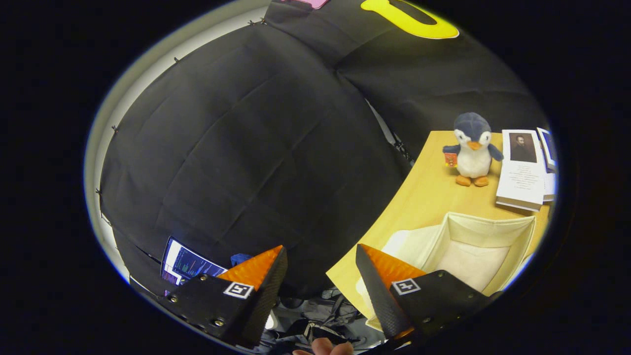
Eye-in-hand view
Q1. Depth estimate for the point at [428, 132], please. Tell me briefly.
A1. The depth is 65.8 cm.

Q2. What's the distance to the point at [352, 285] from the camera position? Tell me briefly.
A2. 37.0 cm from the camera.

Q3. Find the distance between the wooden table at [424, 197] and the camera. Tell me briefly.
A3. Roughly 43.4 cm from the viewpoint.

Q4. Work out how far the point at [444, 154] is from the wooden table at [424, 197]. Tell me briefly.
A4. Roughly 16.9 cm in a straight line.

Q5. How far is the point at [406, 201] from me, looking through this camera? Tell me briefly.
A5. Close to 47.5 cm.

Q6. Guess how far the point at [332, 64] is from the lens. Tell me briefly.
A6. The camera is 64.2 cm from the point at [332, 64].

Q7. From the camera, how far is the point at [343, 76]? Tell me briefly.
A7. It's about 70.7 cm away.

